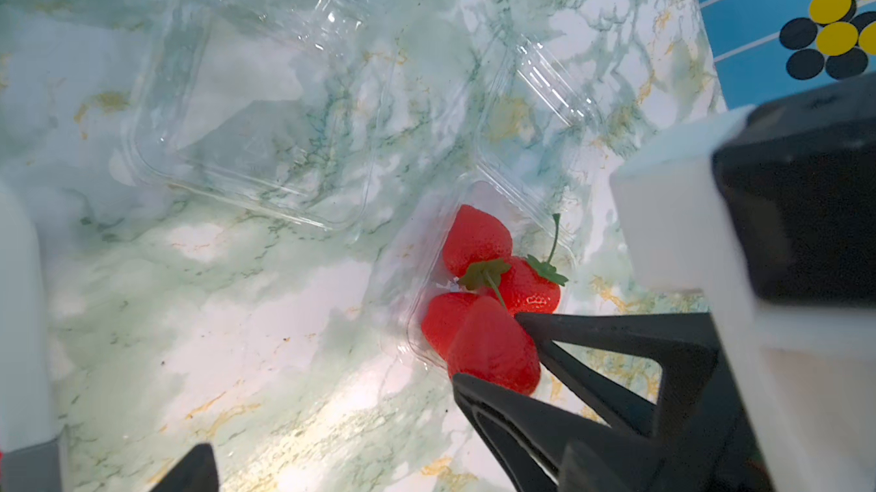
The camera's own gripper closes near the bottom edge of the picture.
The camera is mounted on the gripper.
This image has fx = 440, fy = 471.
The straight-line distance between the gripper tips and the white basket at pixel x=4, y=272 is 10cm.
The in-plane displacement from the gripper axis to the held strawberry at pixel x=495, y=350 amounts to 5cm right and 4cm down.
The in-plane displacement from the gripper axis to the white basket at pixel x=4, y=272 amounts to 9cm left and 3cm up.
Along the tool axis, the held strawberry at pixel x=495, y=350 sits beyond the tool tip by 8cm.
